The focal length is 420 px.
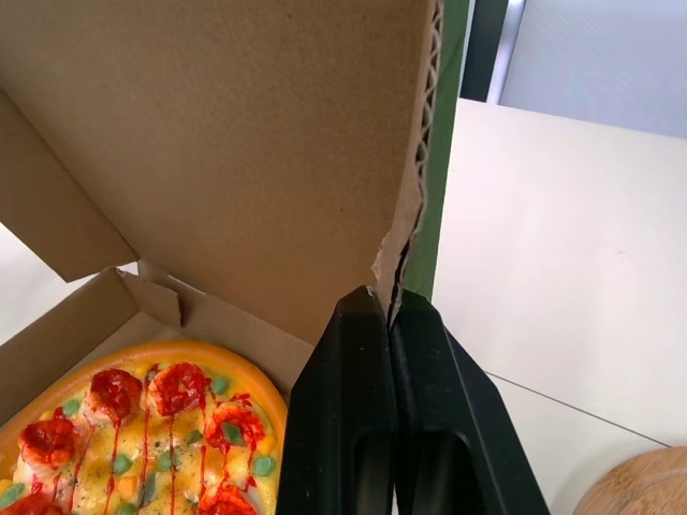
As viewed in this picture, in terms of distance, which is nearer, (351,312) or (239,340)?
(351,312)

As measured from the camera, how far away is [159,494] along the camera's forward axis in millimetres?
205

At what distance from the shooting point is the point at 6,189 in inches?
8.70

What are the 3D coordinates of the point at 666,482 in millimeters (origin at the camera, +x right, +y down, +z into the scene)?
(165, 114, 215)

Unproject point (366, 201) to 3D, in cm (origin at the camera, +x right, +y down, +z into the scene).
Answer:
(0.6, -1.7, 11.8)

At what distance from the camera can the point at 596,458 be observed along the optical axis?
23.6 cm

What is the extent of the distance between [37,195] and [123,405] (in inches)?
4.97

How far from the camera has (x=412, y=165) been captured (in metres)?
0.068

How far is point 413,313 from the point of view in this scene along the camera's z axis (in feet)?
0.245

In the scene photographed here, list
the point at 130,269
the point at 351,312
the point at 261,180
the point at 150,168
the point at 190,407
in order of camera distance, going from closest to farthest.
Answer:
the point at 351,312
the point at 261,180
the point at 150,168
the point at 190,407
the point at 130,269

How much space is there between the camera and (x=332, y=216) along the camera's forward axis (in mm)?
133

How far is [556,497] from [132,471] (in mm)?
223

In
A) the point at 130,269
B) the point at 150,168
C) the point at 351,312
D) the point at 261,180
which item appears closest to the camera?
the point at 351,312

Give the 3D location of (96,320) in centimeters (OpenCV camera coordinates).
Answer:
(-17.0, 4.1, 28.4)

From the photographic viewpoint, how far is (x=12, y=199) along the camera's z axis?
225mm

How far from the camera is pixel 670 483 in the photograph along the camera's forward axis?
0.214 m

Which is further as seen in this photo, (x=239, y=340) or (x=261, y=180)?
(x=239, y=340)

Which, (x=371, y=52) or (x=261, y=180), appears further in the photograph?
(x=261, y=180)

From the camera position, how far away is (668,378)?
0.270m

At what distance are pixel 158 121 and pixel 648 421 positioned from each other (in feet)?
1.006

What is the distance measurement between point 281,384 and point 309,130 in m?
0.186

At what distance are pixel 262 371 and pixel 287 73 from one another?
0.645 ft

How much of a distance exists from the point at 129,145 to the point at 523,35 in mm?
664
